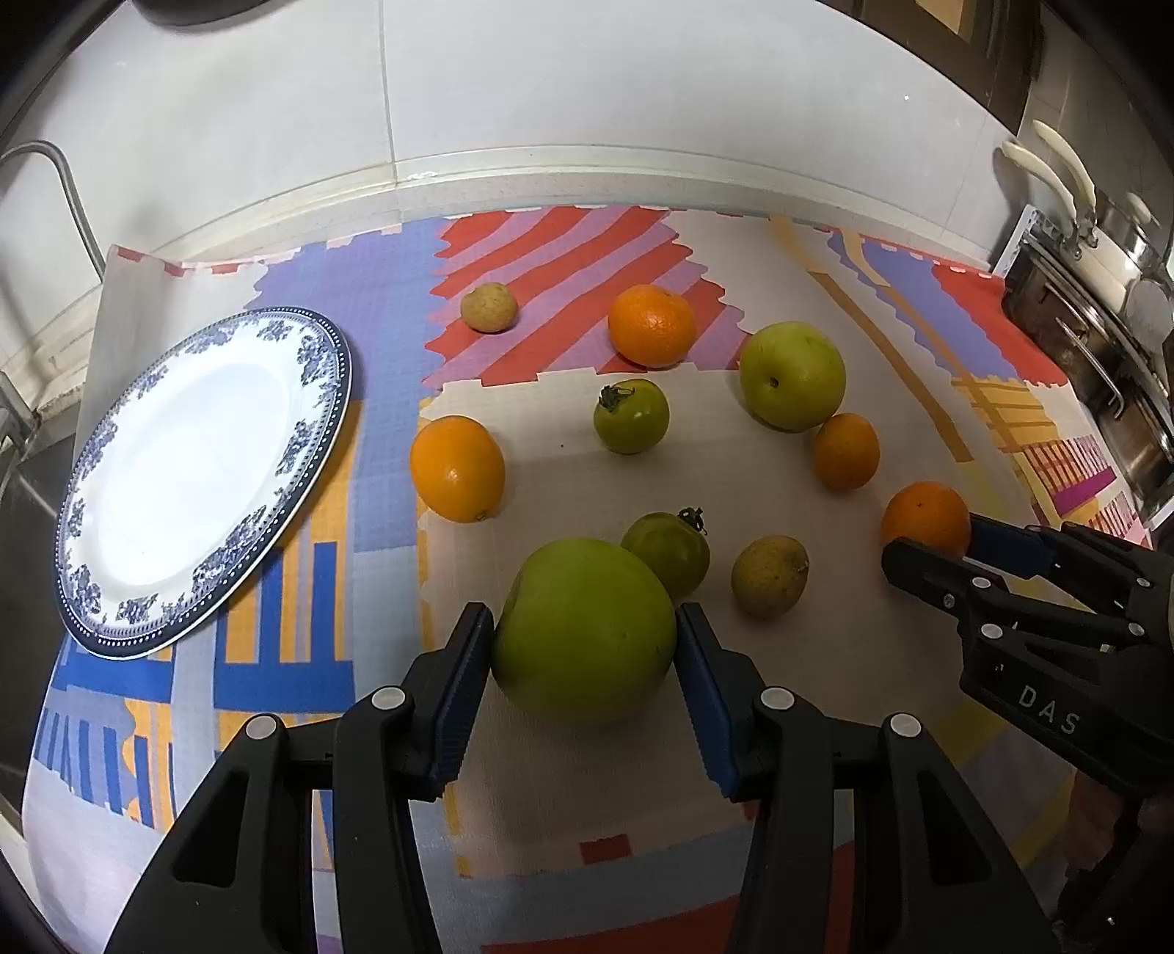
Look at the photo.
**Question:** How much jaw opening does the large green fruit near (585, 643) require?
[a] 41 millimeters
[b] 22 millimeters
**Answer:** [a]

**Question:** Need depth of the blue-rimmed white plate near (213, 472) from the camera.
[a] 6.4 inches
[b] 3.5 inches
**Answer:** [a]

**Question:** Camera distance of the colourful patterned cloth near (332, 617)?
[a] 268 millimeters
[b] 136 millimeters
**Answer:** [b]

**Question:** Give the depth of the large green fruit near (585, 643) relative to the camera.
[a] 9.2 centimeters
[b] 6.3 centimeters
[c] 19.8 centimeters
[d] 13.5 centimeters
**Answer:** [a]

